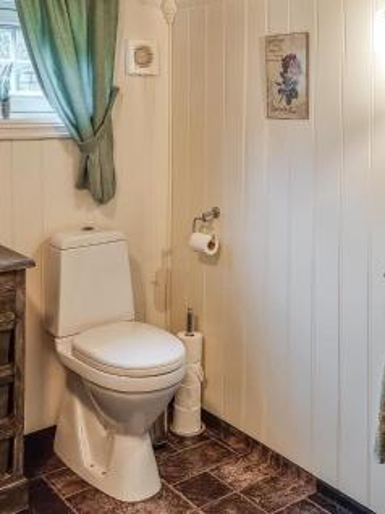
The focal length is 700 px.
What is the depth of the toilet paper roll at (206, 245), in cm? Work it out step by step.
Endpoints: (188, 243), (219, 243)
True size ≈ 12.5 cm
Size in the image = 219 − 188 = 31 px
Depth = focal length × true size ÷ size in the image = 700 × 12.5 ÷ 31 = 282.3 cm
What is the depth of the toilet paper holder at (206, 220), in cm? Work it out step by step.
Endpoints: (192, 227), (220, 211)
True size ≈ 13.6 cm
Size in the image = √((220 − 192)² + (227 − 211)²) = 32 px
Depth = focal length × true size ÷ size in the image = 700 × 13.6 ÷ 32 = 297.5 cm
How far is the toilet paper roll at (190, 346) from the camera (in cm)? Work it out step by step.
Endpoints: (195, 331), (195, 363)
True size ≈ 13.6 cm
Size in the image = 363 − 331 = 32 px
Depth = focal length × true size ÷ size in the image = 700 × 13.6 ÷ 32 = 297.5 cm
